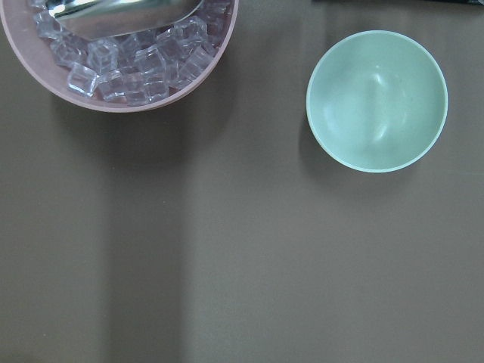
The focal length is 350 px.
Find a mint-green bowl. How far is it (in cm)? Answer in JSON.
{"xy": [377, 101], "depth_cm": 38.5}
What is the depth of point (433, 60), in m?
0.337
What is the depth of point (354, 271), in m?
0.394
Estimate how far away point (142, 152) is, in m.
0.388
